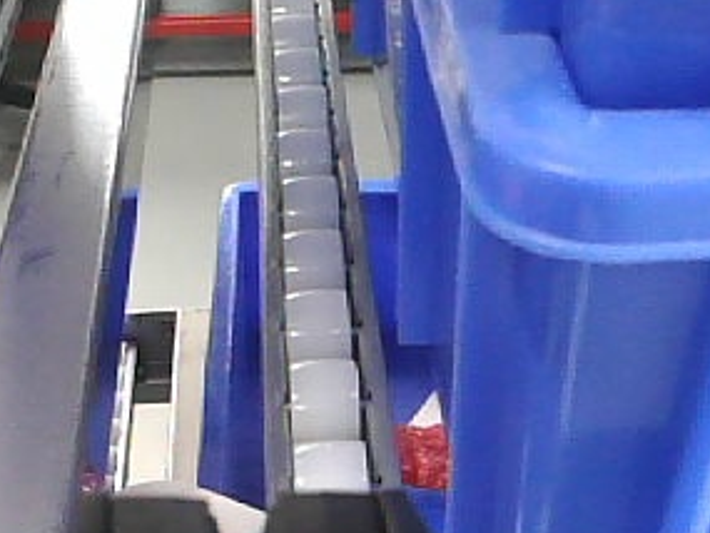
Question: What is the distance between the camera and the roller rail located at (310, 185)?
A) 49.6 cm B) 23.8 cm
Answer: A

Question: How big is the depth gap between the spot at (317, 125) and the spot at (571, 339)?
A) 15.4 cm B) 7.3 cm C) 32.7 cm D) 3.4 cm
Answer: C

Question: Has the spot at (66, 85) got more than 70 cm of space between it and the camera?
A) Yes B) No
Answer: B

Question: What's the distance from my viewpoint to the spot at (519, 352)?
A) 36.7 cm B) 23.4 cm
Answer: B

Question: Compute the norm of the vector from the roller rail located at (310, 185) to the spot at (46, 120).
A) 74.7 cm B) 20.7 cm C) 10.9 cm D) 39.3 cm
Answer: C

Question: Straight-line distance, the spot at (519, 352) to the spot at (350, 168)?
A) 40.5 cm B) 28.1 cm C) 84.4 cm D) 58.5 cm
Answer: B

Question: Give me the range from the camera to the spot at (634, 409).
A) 46.2 cm B) 22.2 cm C) 15.4 cm D) 32.0 cm
Answer: B

